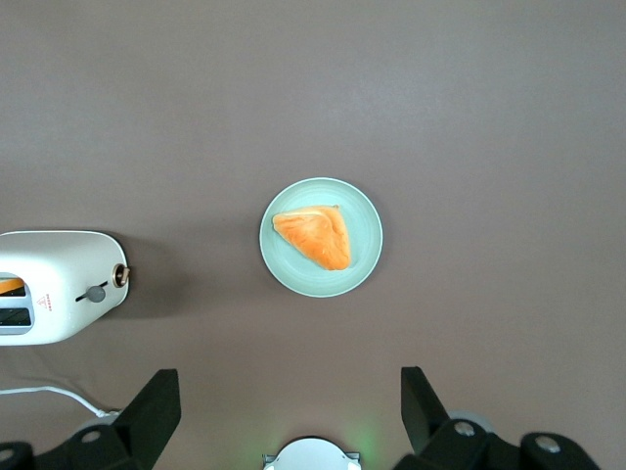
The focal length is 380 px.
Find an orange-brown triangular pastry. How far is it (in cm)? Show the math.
Position in the image: (315, 236)
Endpoints: (287, 242), (349, 235)
Size in the image = √((349 - 287)² + (242 - 235)²) = 62 px
Actual size ≈ 9.8 cm
Depth = focal length × actual size / size in the image = 380 × 9.8 / 62 = 60.1 cm
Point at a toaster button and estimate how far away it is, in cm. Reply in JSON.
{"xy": [96, 292], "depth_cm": 51.8}
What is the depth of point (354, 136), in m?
0.598
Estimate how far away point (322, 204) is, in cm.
61.2
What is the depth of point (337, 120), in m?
0.593
